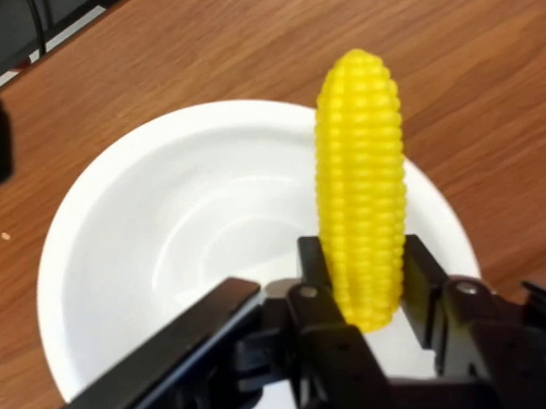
How far would I have to move to get from the yellow toy corn cob at (360, 166) to the white bowl at (119, 260) in a straight line? A rough figure will do. 170 mm
How far does the yellow toy corn cob at (360, 166) lie from the point of view of this shot? A rough figure will do. 148 mm
How far back from the lens is the white bowl at (119, 260)? A rough figure will do. 271 mm
Please tell me the depth of point (131, 276) as seen from the camera. A rough figure will do. 281 mm
How far is point (223, 135) from where the picture was taken? A rough figure will do. 218 mm
Find the depth of point (380, 405). A rough figure will do. 77 mm
What is the depth value of point (84, 287)? A rough figure will do. 260 mm
Point (456, 164) closer than 200 mm to the lens? Yes or no? No
